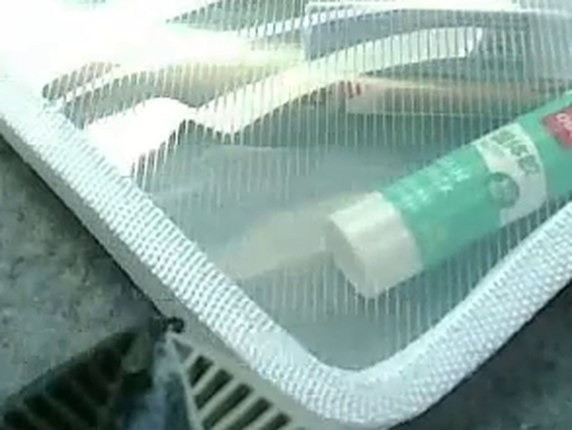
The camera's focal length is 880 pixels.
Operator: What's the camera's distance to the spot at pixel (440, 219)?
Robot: That's 0.179 m.
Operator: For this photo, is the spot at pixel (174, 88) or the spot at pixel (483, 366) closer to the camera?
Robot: The spot at pixel (483, 366) is in front.
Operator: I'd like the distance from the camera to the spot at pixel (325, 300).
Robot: I'd say 0.190 m.
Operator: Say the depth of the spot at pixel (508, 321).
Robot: Close to 0.171 m.
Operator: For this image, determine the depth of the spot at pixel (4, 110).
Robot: The depth is 0.192 m.
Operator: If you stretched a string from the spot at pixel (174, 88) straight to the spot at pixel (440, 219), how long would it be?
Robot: It comes to 0.076 m.
